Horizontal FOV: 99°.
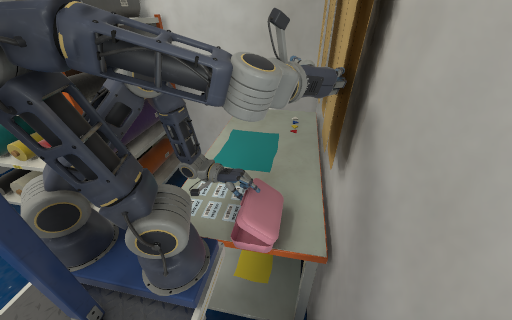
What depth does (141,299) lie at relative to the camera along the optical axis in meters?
0.51

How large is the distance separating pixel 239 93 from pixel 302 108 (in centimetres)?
176.8

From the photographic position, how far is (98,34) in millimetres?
237

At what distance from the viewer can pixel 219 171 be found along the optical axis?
700 mm

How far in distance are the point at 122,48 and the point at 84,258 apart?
0.54 m

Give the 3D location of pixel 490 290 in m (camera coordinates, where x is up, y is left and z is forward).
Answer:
(-0.098, -0.175, 0.164)

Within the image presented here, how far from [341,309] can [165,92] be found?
2.045 ft

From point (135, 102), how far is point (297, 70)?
0.38m

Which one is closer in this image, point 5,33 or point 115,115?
point 5,33

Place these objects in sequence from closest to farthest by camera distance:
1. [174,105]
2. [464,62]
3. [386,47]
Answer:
[464,62] < [386,47] < [174,105]

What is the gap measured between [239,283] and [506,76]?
1.30 meters

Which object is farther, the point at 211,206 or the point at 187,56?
the point at 211,206

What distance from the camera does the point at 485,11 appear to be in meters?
0.19

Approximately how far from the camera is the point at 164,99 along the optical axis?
1.792ft

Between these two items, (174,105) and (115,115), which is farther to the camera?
(174,105)

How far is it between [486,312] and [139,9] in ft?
7.39

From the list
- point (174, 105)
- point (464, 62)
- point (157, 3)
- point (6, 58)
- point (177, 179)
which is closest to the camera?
point (464, 62)

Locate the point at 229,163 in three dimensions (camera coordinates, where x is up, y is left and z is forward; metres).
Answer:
(-0.017, 0.132, 1.092)

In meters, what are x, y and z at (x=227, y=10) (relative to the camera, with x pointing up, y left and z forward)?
(1.125, 0.214, 1.651)

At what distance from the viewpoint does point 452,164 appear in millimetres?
216

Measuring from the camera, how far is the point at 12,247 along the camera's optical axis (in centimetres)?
31.0

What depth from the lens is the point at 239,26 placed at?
169.4 cm

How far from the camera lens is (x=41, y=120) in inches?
11.00
